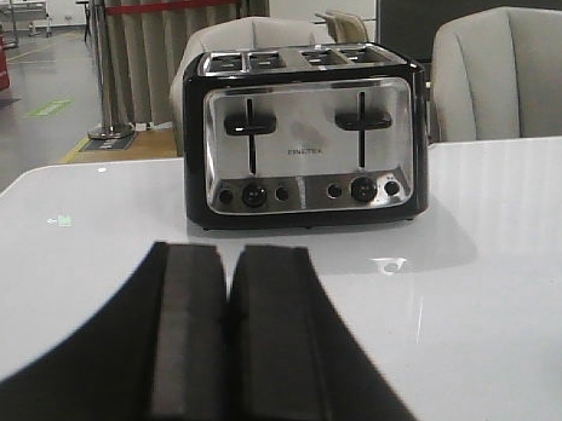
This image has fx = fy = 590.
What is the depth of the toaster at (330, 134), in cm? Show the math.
True size ≈ 25.5 cm
Endpoints: (184, 140), (425, 131)
Size in the image = √((425 - 184)² + (140 - 131)²) = 241 px
Depth = focal length · true size / size in the image = 590 · 25.5 / 241 = 62.4 cm
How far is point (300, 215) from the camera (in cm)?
63.6
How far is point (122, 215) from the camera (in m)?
0.73
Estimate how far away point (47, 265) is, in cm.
61.7
